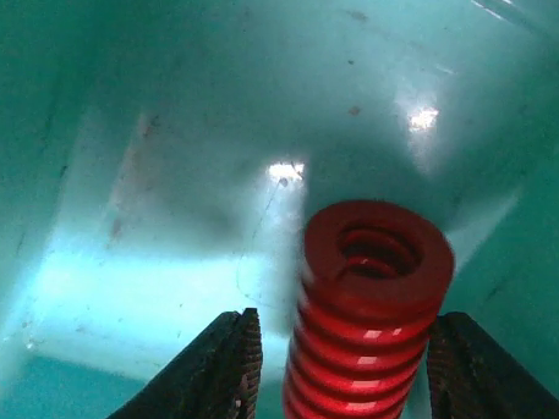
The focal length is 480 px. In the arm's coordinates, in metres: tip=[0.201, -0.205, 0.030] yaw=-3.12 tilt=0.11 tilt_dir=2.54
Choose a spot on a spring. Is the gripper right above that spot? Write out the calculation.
Spring: pixel (362, 362)
Going straight down, the gripper lands at: (350, 339)
Gap right in the image ≈ 0.002 m
Gap up in the image ≈ 0.002 m
Image right, in the arm's axes = (cos(yaw), sin(yaw)) = (cos(-3.12), sin(-3.12)) = (-1.000, -0.022)
Image up, in the arm's axes = (-sin(yaw), cos(yaw)) = (0.022, -1.000)
Move = gap right × image right + gap up × image up = 0.002 × (-1.000, -0.022) + 0.002 × (0.022, -1.000) = (-0.002, -0.002) m
Target = tip + move = (0.201, -0.205) + (-0.002, -0.002) = (0.199, -0.207) m
Distance to move = √((-0.002)² + (-0.002)²) = 0.003 m
Lined up (within 0.02 m)? 0.003 < 0.02, so yes
